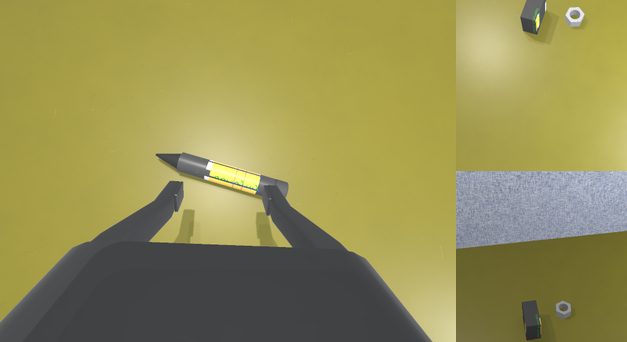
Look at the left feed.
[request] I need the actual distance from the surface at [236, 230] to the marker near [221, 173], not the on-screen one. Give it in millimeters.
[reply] about 52 mm
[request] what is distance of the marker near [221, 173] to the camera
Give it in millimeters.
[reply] about 180 mm
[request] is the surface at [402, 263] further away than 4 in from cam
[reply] yes
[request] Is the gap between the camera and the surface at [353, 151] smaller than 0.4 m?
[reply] yes
